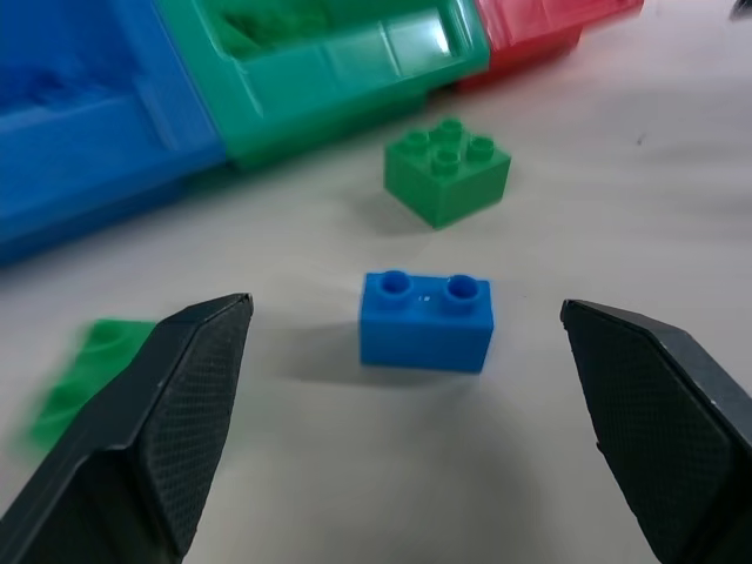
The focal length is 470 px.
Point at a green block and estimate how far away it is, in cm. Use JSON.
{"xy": [444, 170], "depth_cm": 15.2}
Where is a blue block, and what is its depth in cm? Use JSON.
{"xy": [421, 322], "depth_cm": 10.8}
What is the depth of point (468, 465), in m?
0.100
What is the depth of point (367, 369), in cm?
12.0
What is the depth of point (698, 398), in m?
0.062
